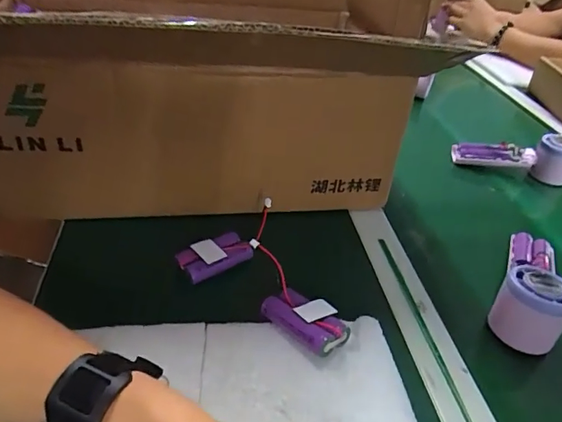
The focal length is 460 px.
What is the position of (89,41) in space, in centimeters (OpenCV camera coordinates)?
(-16.3, -14.4, 39.9)

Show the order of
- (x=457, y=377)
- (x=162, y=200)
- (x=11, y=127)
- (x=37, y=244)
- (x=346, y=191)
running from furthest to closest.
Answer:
1. (x=37, y=244)
2. (x=346, y=191)
3. (x=162, y=200)
4. (x=11, y=127)
5. (x=457, y=377)

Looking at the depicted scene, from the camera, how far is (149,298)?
49.7cm

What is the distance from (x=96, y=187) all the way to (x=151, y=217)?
2.66 inches

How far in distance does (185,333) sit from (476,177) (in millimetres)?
498

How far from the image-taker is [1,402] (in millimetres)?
264

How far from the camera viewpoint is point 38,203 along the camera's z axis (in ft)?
1.441

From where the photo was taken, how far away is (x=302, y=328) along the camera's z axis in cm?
34.5

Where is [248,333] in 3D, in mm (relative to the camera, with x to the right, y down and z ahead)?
(-25, 95, 362)

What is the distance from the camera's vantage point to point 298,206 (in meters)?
0.506

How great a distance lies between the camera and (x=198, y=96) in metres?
0.386

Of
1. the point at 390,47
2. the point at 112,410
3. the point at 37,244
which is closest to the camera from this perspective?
the point at 112,410

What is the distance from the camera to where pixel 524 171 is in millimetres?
651

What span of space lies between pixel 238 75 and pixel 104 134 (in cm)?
12.8

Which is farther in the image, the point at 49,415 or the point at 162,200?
the point at 162,200

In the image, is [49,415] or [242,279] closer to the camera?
[49,415]

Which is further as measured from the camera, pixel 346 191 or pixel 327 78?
pixel 346 191

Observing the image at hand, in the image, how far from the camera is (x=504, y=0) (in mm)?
1472

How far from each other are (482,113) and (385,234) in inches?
31.74

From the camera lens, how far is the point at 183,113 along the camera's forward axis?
0.394 metres

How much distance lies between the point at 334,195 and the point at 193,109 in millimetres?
187

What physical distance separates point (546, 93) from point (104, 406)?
3.524ft

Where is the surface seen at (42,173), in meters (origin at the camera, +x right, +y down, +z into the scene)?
(-0.214, -0.034, 0.422)
